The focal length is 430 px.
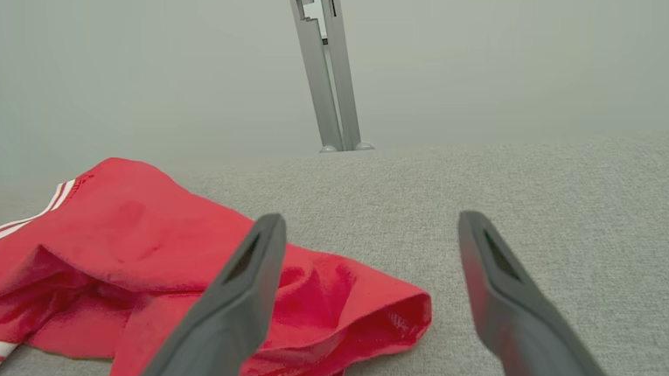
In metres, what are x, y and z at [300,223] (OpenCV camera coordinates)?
(-0.027, 0.029, 0.350)

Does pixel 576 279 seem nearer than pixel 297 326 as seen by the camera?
No

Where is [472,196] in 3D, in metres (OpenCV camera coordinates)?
(0.112, 0.007, 0.344)

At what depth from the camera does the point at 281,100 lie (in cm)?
79.7

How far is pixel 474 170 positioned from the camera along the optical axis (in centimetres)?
38.6

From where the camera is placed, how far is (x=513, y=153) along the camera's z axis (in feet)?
1.324

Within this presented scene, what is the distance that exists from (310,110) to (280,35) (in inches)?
5.48

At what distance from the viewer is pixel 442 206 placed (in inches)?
13.28

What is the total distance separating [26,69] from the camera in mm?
865

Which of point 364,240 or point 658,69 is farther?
point 658,69

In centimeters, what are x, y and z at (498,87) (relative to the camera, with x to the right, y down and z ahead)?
(27.4, -16.6, 70.7)

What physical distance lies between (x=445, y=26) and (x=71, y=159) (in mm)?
821

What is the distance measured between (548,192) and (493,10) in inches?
16.88

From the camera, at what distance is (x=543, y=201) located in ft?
1.057

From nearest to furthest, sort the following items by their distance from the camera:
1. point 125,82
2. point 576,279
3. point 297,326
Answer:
point 297,326
point 576,279
point 125,82

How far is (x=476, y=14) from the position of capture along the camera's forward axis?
0.659 m

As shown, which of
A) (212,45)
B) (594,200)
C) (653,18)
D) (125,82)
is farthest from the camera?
(125,82)

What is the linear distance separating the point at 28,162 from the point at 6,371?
2.861 ft

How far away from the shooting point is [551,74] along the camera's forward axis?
0.681 m

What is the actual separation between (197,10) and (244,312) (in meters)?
0.767

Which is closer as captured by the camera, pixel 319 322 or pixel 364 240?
pixel 319 322

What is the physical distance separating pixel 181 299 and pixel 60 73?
0.807 meters

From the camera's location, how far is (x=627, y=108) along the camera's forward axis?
26.84 inches
